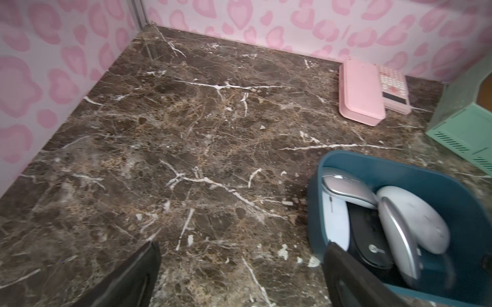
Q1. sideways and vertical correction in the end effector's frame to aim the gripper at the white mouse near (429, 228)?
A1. Move the gripper 28 centimeters to the right and 12 centimeters down.

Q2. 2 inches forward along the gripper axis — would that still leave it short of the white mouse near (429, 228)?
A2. Yes.

